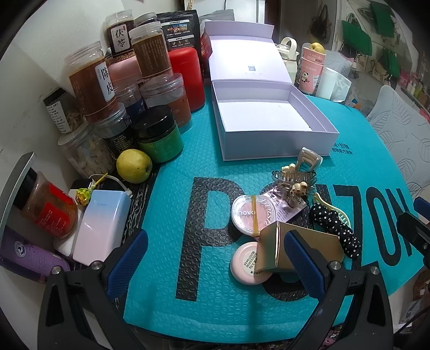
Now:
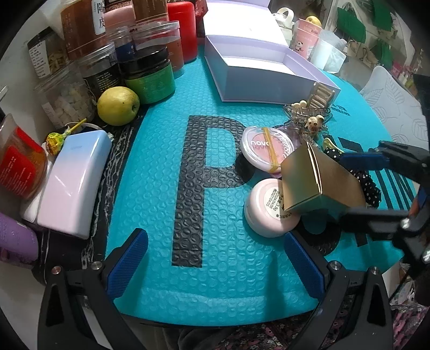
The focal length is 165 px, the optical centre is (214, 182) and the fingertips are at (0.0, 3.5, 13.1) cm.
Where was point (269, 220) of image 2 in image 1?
[244, 275]
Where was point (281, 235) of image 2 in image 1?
[256, 285]
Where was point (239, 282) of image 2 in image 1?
[221, 314]
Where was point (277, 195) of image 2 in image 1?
[254, 256]
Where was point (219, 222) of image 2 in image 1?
[211, 272]
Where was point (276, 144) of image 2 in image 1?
[261, 211]
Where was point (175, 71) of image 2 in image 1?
[183, 126]
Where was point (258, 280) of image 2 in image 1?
[236, 314]
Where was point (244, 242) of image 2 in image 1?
[228, 287]
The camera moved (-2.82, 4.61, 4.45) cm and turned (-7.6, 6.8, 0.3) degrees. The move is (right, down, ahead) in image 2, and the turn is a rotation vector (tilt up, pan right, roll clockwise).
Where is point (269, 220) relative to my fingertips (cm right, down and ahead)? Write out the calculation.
Same point in image 1: (244, 275)
Lens distortion: large, but it mostly cancels out here
Without the rotation = (244, 275) rotated by (7.6, -6.8, -0.3) degrees = (223, 247)
Disparity in x = 223 − 269 = -46 px
Pixels from centre = 223 − 214 = 9 px
Depth = (focal length × move right − pixels from centre × move ahead) / disparity = (165 × (-2.82) − 9 × 4.45) / (-46) = (-465.3 − 40.05) / (-46) = -505.35 / (-46) = 11.0 cm
Right of the camera ≈ 3.9 cm
Down from the camera ≈ 2.7 cm
Offset = (right, down, depth) − fingertips = (3.9, 2.7, 11.0) − (0.0, 3.5, 13.1) = (3.9, -0.8, -2.1) cm
Would the fingertips close on that exact spot? maybe
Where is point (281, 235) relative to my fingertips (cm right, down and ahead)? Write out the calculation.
Same point in image 1: (256, 285)
Lens distortion: large, but it mostly cancels out here
Without the rotation = (256, 285) rotated by (7.6, -6.8, -0.3) degrees = (234, 255)
Disparity in x = 234 − 281 = -47 px
Pixels from centre = 234 − 214 = 20 px
Depth = (focal length × move right − pixels from centre × move ahead) / disparity = (165 × (-2.82) − 20 × 4.45) / (-47) = (-465.3 − 89) / (-47) = -554.3 / (-47) = 11.8 cm
Right of the camera ≈ 5.3 cm
Down from the camera ≈ 4.2 cm
Offset = (right, down, depth) − fingertips = (5.3, 4.2, 11.8) − (0.0, 3.5, 13.1) = (5.3, 0.7, -1.3) cm
Would the fingertips close on that exact spot? no
